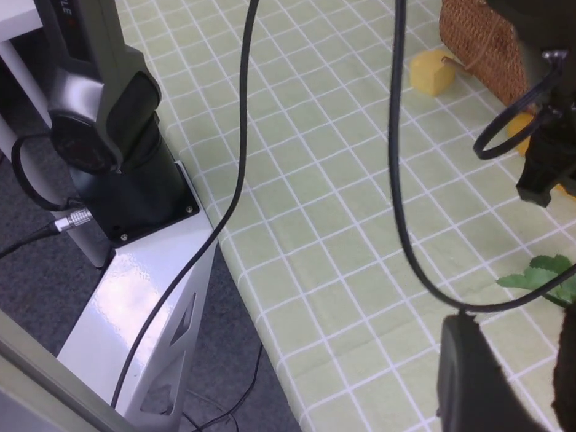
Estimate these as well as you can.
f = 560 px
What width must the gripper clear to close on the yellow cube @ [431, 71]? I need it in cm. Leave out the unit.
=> 4.9
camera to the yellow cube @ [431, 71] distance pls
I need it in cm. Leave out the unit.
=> 61.8
